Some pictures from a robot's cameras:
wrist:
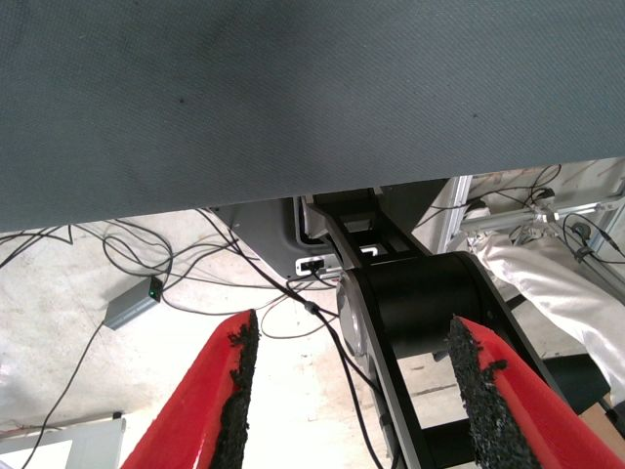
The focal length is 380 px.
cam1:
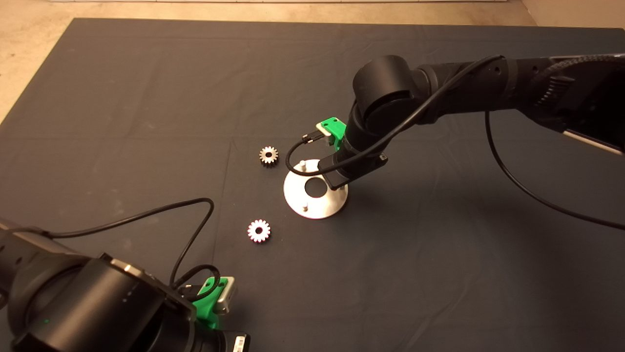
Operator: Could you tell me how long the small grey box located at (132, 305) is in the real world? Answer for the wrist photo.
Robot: Maybe 24 centimetres.
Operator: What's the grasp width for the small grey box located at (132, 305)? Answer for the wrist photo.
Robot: Around 9 centimetres, I'd say.
